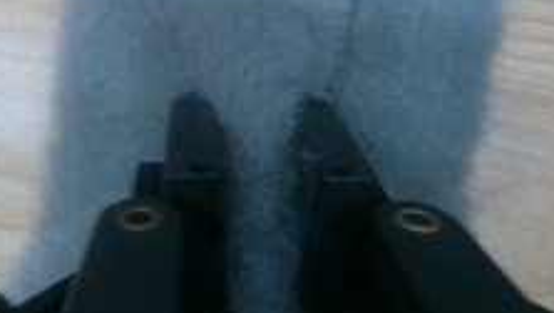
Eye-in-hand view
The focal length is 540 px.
distance from camera to the surface at x=26, y=40 - 0.13 metres.
estimated 3D distance, the surface at x=401, y=83 to the fluffy grey knitted mitten near x=264, y=1 - 0.03 metres.
range the surface at x=212, y=28 to the surface at x=26, y=40 - 0.05 metres.
depth difference (the surface at x=212, y=28 farther than the surface at x=237, y=262) - 0.02 metres.
the fluffy grey knitted mitten near x=264, y=1 distance from lens - 0.12 metres.
more distant: the surface at x=401, y=83 or the surface at x=249, y=187 - The surface at x=401, y=83.
the surface at x=281, y=296 distance from lens - 0.09 metres.
sensor-to-surface at x=381, y=115 distance - 0.11 metres.
